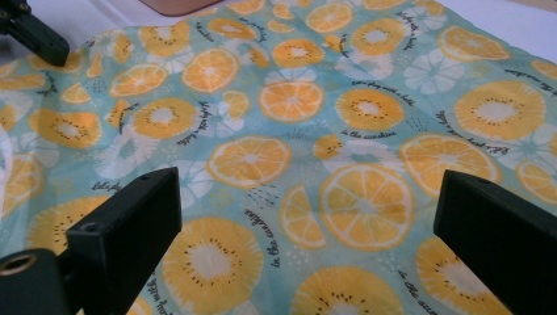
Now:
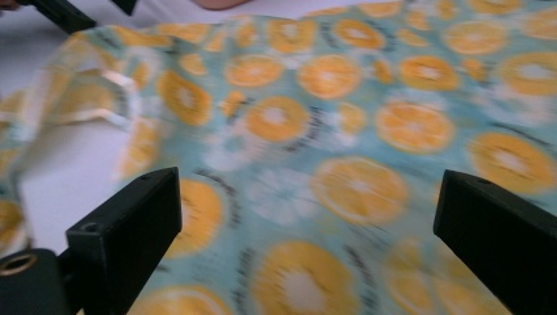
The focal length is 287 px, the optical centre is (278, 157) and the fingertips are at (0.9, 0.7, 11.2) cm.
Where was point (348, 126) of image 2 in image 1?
[235, 111]
